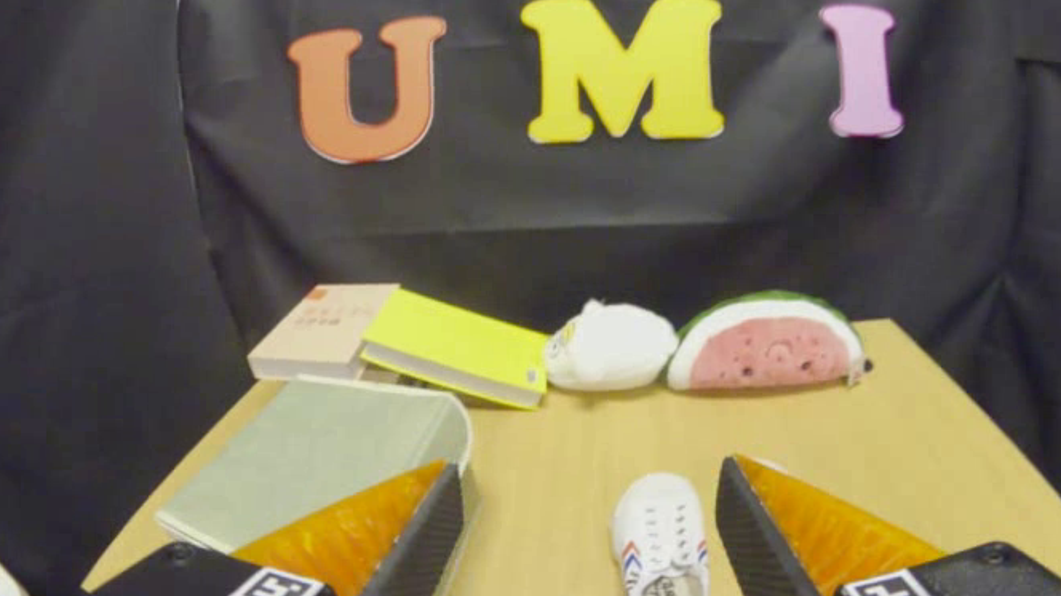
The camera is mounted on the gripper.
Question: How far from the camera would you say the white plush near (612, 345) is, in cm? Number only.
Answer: 68.6

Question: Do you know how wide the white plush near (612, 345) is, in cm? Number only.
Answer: 17.9

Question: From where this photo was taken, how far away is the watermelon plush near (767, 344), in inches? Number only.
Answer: 26.3

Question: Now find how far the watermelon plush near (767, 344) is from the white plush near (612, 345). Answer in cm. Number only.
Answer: 21.2

